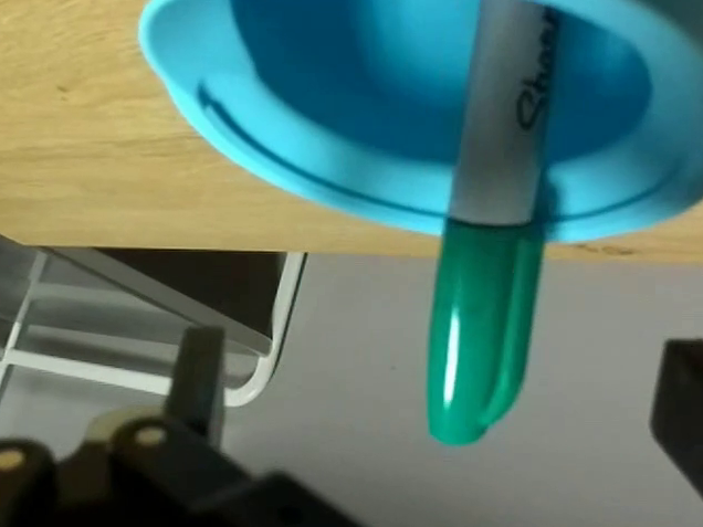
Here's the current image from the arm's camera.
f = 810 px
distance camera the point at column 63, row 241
Roughly 58.9 centimetres from the viewpoint.
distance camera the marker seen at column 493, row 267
Roughly 15.9 centimetres from the viewpoint.
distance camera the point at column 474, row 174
Roughly 16.1 centimetres from the viewpoint.
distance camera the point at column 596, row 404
Roughly 70.9 centimetres from the viewpoint.
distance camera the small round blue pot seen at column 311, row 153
Roughly 17.9 centimetres from the viewpoint.
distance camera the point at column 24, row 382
Roughly 115.9 centimetres from the viewpoint.
